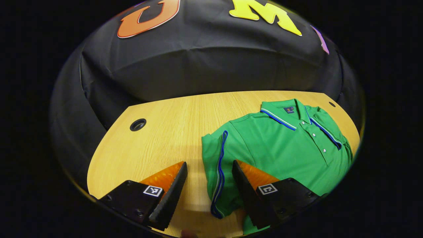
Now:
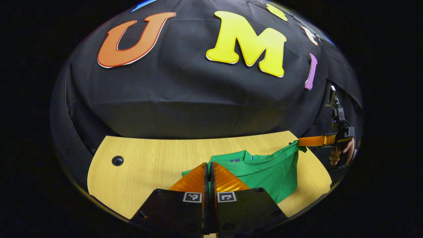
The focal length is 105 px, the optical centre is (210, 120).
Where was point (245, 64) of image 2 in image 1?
[266, 22]
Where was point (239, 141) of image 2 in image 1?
[284, 94]
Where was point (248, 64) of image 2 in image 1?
[269, 22]
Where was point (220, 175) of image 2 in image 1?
on the gripper
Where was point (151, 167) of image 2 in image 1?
[184, 121]
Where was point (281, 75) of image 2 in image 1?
[300, 34]
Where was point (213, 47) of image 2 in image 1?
[233, 8]
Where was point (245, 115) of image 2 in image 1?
[283, 65]
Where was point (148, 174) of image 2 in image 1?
[179, 129]
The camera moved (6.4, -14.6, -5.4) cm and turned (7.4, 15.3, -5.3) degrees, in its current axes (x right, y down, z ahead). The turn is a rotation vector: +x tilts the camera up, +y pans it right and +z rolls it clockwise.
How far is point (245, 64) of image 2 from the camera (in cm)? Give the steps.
Same point in image 1: (266, 22)
Lens distortion: too large to triangulate
Estimated depth: about 30.6 cm
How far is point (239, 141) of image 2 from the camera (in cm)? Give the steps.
Same point in image 1: (284, 94)
Lens distortion: too large to triangulate
Estimated depth: about 45.1 cm
